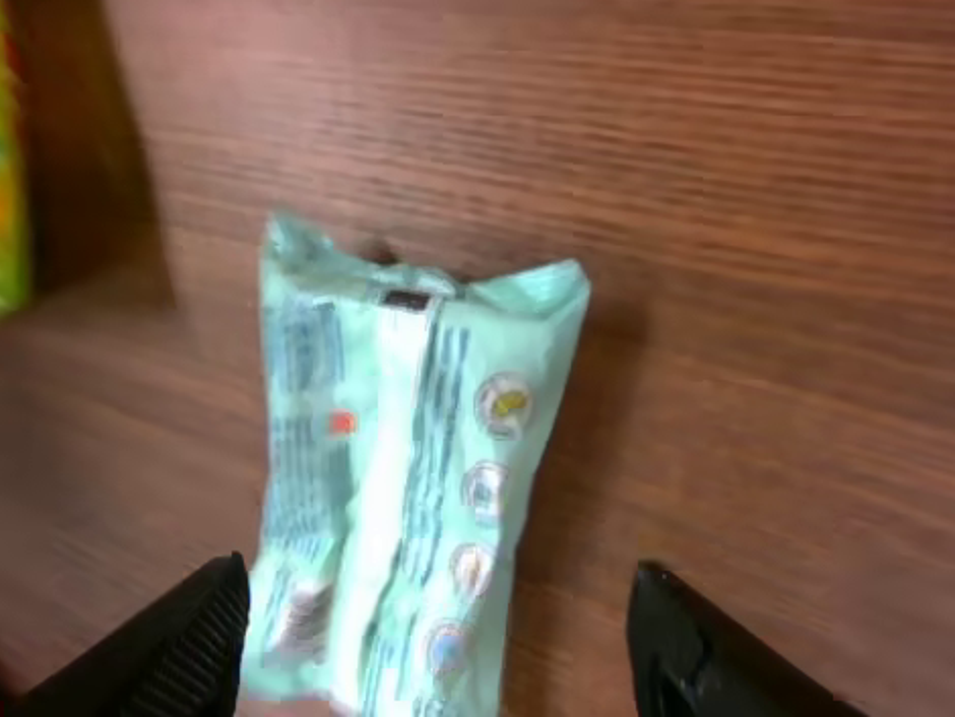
Input: How far do the fingertips need to slide left or right to match up with the pale green packet @ column 417, row 360? Report lengths in mm.
Output: Left: 4 mm
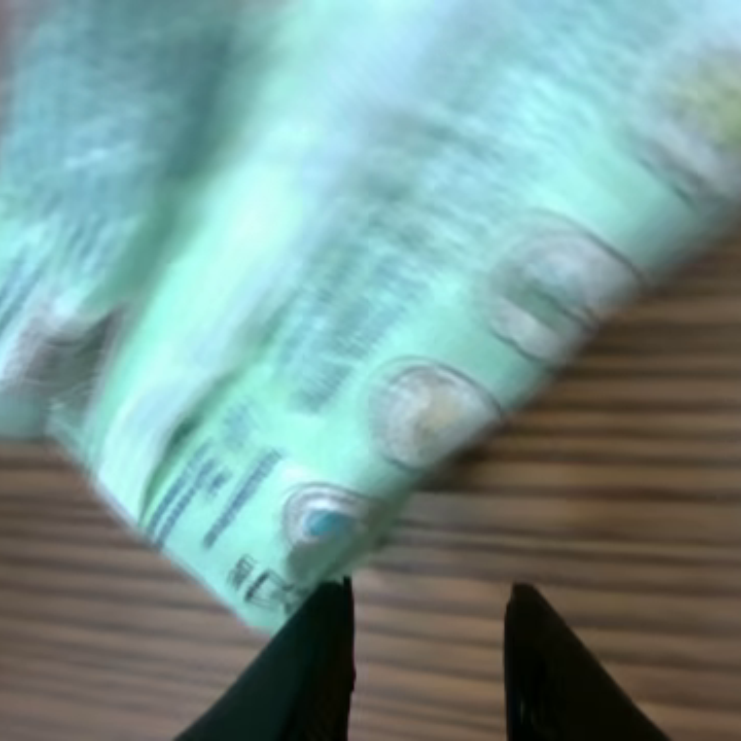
Input: How far do the fingertips need to slide left or right to match up with the pale green packet @ column 505, row 147? Report lengths in mm.
Output: Right: 9 mm
